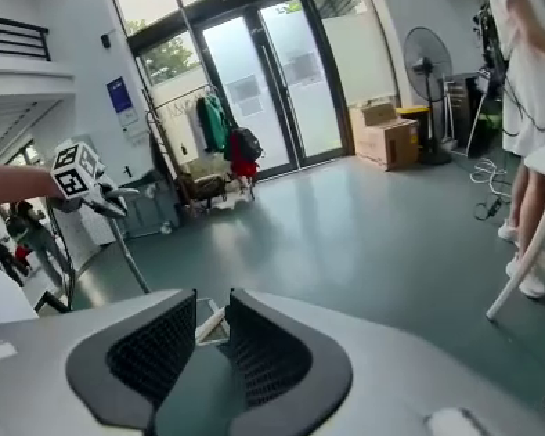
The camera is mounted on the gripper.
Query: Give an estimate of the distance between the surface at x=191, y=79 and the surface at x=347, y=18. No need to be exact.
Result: 2.3 metres.
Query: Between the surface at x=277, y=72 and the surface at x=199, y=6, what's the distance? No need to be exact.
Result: 1.4 metres.
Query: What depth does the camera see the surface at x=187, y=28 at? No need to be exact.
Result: 1.9 metres.
